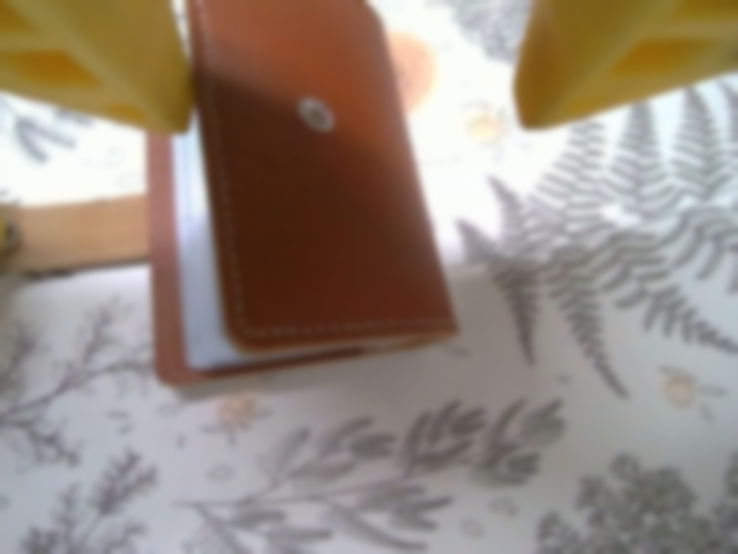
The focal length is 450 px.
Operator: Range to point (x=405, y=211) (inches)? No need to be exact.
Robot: 5 in
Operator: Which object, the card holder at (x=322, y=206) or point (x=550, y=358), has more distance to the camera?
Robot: point (x=550, y=358)
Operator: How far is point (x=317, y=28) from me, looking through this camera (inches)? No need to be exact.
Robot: 5 in
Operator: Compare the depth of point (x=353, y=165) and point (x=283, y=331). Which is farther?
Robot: point (x=353, y=165)
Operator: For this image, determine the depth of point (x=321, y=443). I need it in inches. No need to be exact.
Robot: 5 in
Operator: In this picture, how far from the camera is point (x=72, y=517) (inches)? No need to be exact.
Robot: 5 in
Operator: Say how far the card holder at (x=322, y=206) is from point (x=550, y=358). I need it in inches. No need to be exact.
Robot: 3 in
